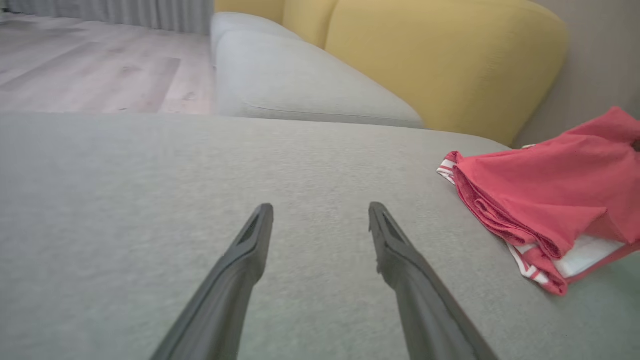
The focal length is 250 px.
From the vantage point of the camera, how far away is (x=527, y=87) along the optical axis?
0.65m

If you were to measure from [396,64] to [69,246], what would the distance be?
0.99 metres

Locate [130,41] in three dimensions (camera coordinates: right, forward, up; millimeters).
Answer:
(-1674, 2066, 1320)

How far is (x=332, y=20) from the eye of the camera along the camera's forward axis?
1378 mm

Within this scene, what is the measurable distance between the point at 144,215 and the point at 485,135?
84.6 centimetres

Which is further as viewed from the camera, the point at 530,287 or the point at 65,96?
the point at 65,96

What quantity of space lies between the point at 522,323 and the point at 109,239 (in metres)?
0.30

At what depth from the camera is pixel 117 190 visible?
0.618 feet

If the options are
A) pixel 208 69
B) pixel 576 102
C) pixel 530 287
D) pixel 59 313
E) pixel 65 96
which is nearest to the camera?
pixel 59 313

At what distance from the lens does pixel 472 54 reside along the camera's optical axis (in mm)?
624

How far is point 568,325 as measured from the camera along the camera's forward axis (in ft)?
0.61

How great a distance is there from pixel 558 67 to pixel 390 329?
91.2 cm

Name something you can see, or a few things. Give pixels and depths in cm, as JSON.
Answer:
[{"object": "yellow backrest", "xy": [440, 55], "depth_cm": 71.3}]

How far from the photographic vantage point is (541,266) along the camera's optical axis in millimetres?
208

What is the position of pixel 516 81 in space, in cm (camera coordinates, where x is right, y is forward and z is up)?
(52.2, 62.6, 29.0)

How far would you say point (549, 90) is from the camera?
70.4 cm

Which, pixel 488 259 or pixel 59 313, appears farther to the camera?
pixel 488 259

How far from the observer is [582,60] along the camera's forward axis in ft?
2.06
